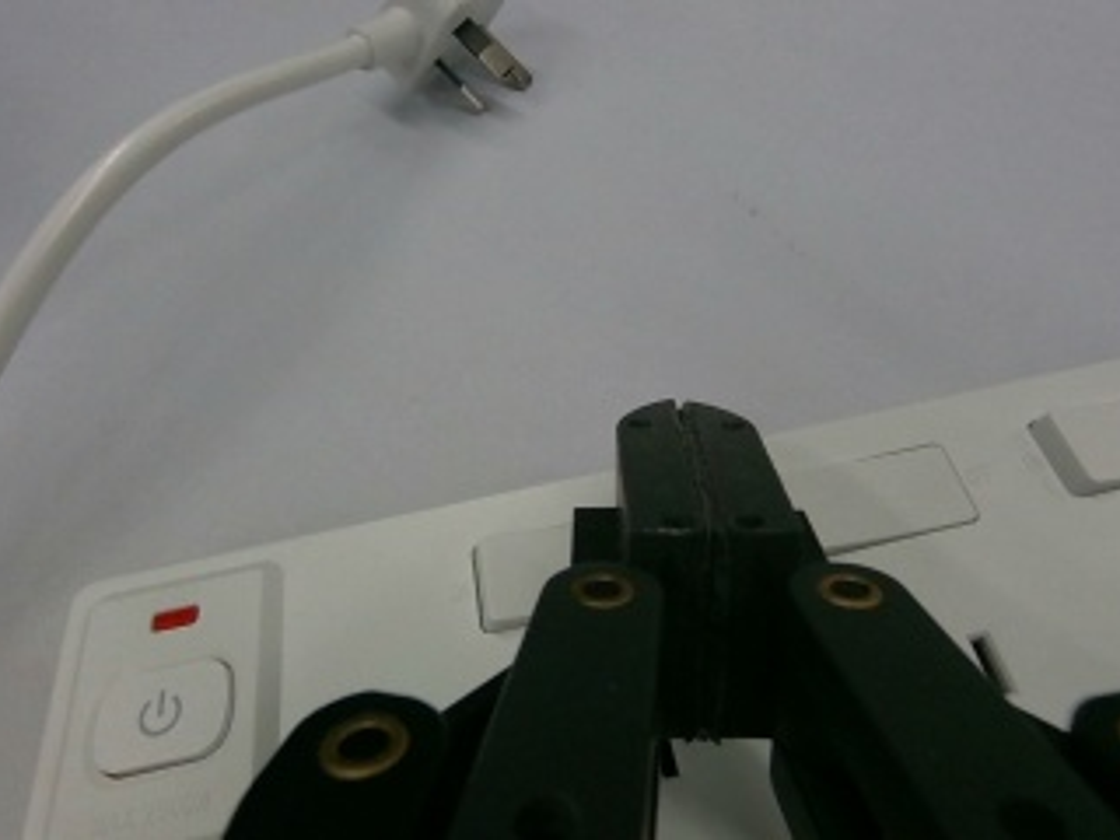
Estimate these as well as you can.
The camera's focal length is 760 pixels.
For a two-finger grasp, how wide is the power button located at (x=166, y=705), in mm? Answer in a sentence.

To grasp the power button located at (x=166, y=705), the gripper must open about 18 millimetres.

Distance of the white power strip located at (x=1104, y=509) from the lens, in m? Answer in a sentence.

From the viewpoint of this photo, the white power strip located at (x=1104, y=509) is 0.109 metres away.

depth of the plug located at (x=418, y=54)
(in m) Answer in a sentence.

The plug located at (x=418, y=54) has a depth from the camera of 0.201 metres.

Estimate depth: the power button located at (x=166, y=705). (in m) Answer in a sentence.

The distance between the lens and the power button located at (x=166, y=705) is 0.101 metres.

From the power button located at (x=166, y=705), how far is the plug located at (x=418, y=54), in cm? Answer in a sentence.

The vector from the power button located at (x=166, y=705) to the plug located at (x=418, y=54) has a length of 16.8 centimetres.

